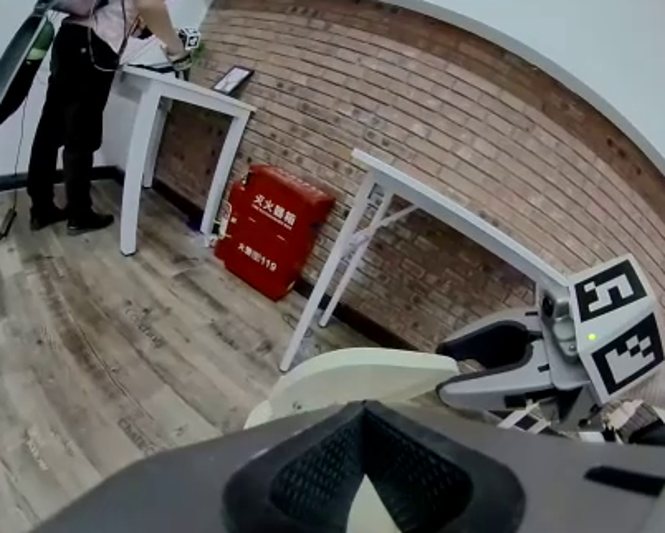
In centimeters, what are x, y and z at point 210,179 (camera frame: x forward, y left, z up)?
(138.4, 72.6, 51.5)

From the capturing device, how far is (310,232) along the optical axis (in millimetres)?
1092

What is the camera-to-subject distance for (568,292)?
0.505ft

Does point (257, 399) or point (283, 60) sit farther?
point (283, 60)

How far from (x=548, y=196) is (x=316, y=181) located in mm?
1007

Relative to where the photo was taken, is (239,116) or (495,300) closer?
(495,300)

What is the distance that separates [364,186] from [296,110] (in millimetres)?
801

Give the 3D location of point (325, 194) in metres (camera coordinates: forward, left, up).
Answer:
(1.085, 0.035, 0.319)

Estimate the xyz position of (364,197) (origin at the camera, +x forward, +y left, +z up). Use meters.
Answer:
(0.578, -0.075, 0.164)

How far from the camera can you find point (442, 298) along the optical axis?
3.437ft

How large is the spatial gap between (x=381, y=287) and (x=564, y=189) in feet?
2.978

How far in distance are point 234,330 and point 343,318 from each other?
55.0 cm

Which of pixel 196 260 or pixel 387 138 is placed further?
pixel 196 260

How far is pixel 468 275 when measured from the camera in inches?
38.53

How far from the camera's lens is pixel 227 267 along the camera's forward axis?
4.020ft

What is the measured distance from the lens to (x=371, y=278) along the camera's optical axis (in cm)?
115.6

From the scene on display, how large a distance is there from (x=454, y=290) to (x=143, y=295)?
1.281m

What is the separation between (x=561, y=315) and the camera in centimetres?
15.2

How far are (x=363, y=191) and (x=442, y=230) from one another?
562 mm

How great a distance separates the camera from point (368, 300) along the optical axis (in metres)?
1.189

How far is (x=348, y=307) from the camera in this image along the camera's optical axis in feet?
4.060
